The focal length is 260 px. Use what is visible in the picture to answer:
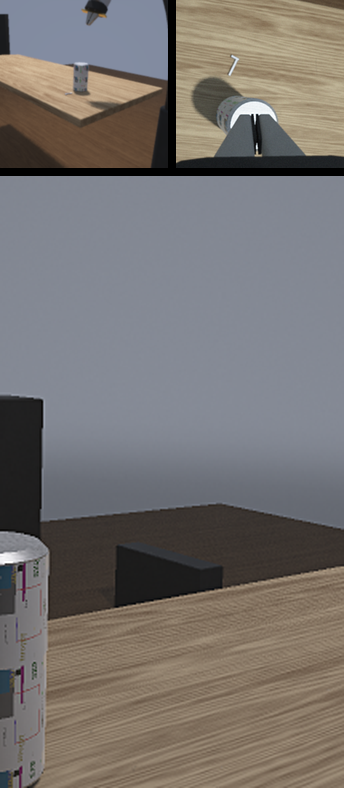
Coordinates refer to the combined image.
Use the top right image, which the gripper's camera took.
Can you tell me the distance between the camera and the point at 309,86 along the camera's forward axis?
46.7 cm

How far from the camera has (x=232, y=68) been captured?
1.393ft

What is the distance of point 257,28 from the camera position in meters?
0.44

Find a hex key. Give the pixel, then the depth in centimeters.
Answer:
(233, 64), 42.5 centimeters

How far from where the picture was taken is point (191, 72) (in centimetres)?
41.0

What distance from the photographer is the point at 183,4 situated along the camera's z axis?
408mm

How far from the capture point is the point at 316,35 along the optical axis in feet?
1.55

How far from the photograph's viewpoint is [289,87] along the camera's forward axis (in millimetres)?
456

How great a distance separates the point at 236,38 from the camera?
1.416ft
